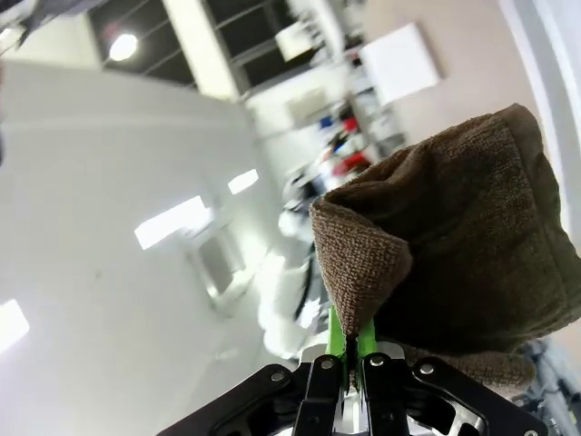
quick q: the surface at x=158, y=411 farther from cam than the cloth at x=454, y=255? Yes
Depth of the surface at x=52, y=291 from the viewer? 1.44 m
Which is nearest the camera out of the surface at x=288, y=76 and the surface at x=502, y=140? The surface at x=502, y=140
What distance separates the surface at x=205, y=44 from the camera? 5.30 m
